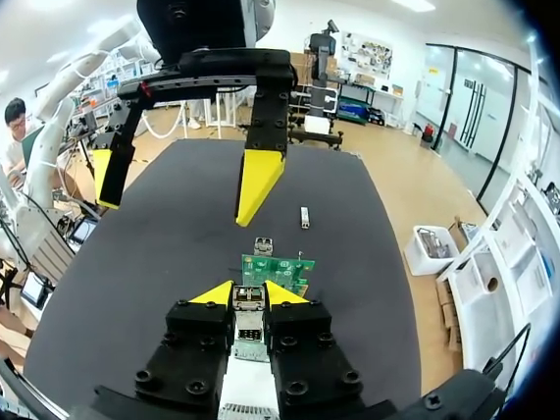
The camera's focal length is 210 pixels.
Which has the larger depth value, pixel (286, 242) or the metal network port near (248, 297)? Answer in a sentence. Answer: Comparing pixel (286, 242) with the metal network port near (248, 297), the object at greater depth is pixel (286, 242).
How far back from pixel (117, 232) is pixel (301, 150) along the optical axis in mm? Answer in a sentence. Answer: Pixel (301, 150) sits deeper in the scene than pixel (117, 232), by 325 mm.
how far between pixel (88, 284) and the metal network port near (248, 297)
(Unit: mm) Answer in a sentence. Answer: The Euclidean distance from pixel (88, 284) to the metal network port near (248, 297) measures 370 mm.
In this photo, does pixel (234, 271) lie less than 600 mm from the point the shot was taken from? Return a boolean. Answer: true
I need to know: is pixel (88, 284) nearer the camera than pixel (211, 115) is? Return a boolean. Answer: true
